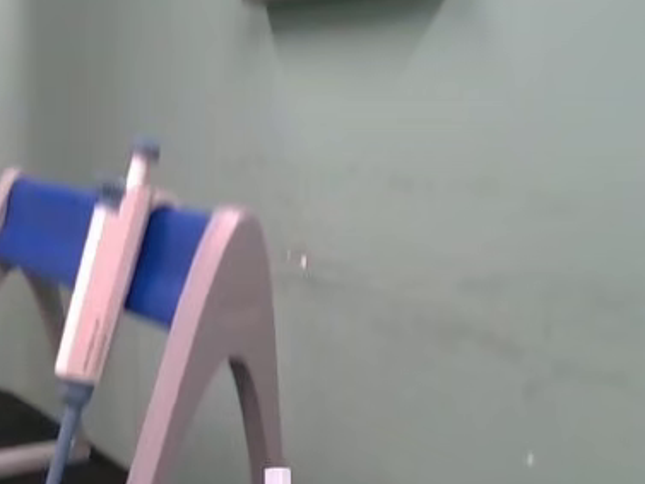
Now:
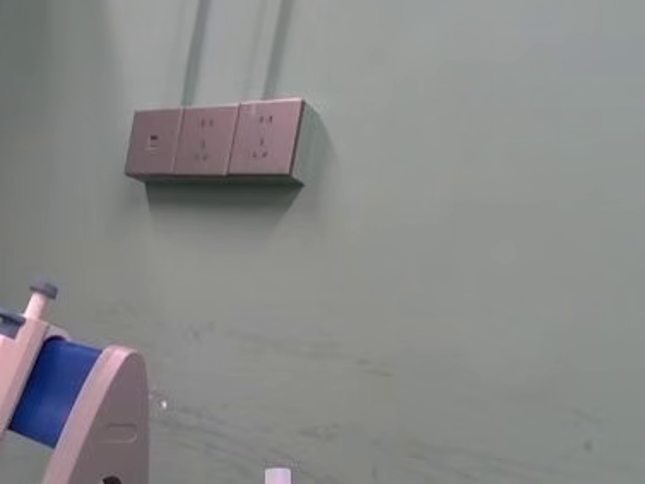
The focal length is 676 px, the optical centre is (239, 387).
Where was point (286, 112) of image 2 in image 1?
out of view
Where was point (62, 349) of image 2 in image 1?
[170, 218]
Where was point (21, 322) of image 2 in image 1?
[123, 191]
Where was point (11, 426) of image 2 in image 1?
[127, 306]
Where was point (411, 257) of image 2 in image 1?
[596, 54]
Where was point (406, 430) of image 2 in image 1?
[584, 274]
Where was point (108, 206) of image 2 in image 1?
[228, 41]
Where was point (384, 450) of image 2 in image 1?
[555, 300]
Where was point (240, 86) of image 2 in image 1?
out of view
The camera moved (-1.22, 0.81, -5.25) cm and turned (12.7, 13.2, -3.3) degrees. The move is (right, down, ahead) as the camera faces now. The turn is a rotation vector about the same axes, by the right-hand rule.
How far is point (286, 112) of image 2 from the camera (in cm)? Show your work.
Same point in image 1: out of view, so can't triangulate
Estimated depth ~ 76.3 cm
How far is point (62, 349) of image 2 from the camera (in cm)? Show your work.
Same point in image 1: (170, 218)
Lens distortion: small
Without the rotation = (170, 218) rotated by (-12.7, -13.2, 3.3) degrees = (16, 359)
Disparity in x = 16 - 62 = -46 px
Pixels from centre = 16 - 239 = -223 px
Depth = (focal length * move right - pixels from centre * move ahead) / disparity = (676 * (-1.22) - (-223) * (-5.25)) / (-46) = (-824.72 - 1170.75) / (-46) = -1995.47 / (-46) = 43.4 cm
